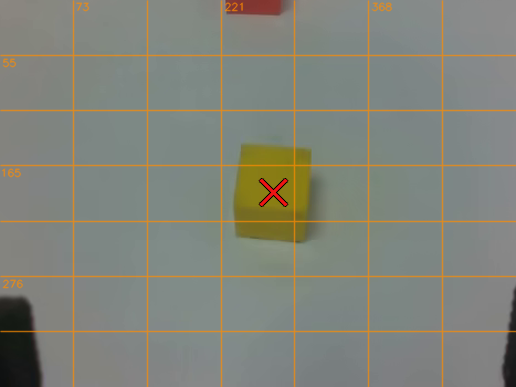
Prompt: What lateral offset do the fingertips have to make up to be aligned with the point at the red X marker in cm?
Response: 1.5 centimetres to the right

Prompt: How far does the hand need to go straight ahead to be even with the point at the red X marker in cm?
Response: ~22.7 centimetres

